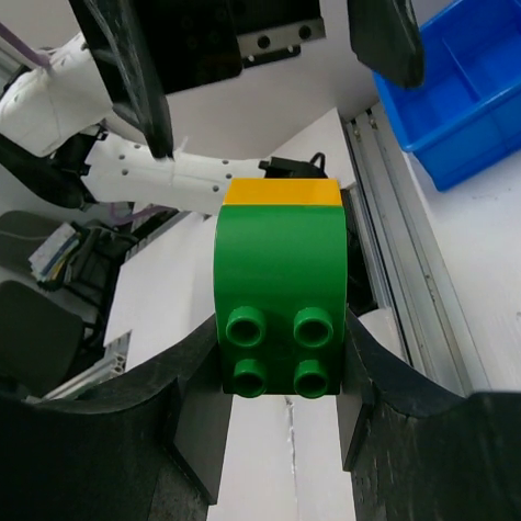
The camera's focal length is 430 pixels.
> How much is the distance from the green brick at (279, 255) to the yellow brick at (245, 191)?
1.0 inches
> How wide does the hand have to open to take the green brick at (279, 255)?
1.2 inches
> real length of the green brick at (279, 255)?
2.0 inches
